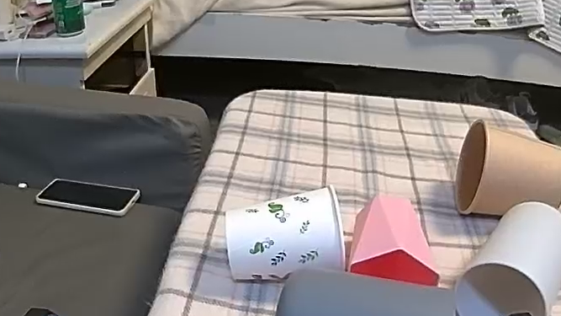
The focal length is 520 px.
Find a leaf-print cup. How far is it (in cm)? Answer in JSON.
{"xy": [285, 245], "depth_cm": 35.5}
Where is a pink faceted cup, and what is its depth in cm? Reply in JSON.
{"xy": [392, 241], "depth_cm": 33.3}
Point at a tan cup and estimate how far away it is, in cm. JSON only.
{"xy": [512, 178], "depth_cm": 41.8}
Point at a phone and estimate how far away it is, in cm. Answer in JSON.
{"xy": [87, 195], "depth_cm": 79.0}
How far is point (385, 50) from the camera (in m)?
1.42
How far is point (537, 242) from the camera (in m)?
0.33
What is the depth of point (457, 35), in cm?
138.2
